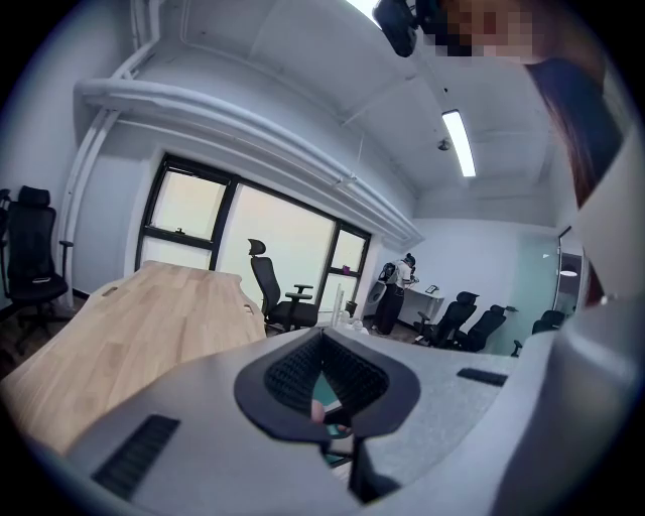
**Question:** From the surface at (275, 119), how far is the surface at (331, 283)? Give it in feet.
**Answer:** 8.3 ft

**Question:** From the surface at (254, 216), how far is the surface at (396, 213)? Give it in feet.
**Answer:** 6.7 ft

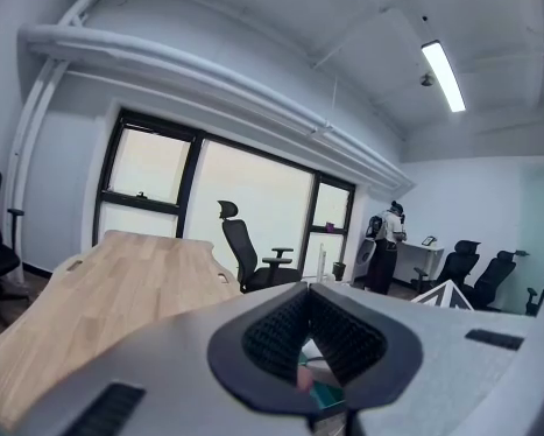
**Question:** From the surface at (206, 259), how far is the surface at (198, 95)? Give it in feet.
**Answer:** 4.8 ft

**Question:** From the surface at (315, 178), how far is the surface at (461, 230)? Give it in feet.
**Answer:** 8.6 ft

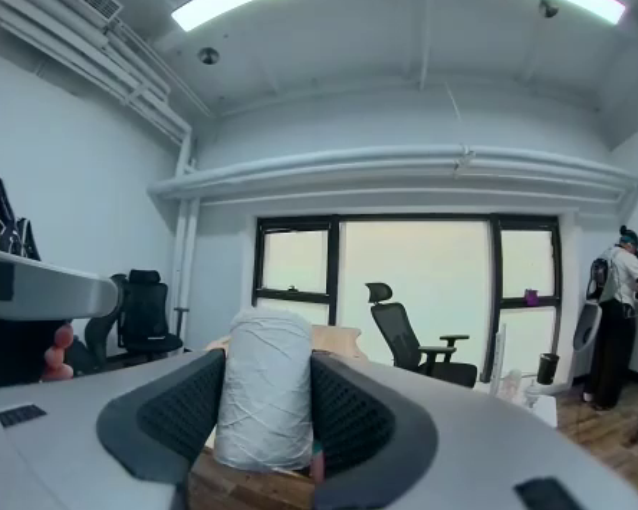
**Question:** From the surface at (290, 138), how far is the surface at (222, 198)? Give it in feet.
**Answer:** 3.4 ft

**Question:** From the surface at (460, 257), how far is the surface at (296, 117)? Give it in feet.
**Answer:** 7.4 ft

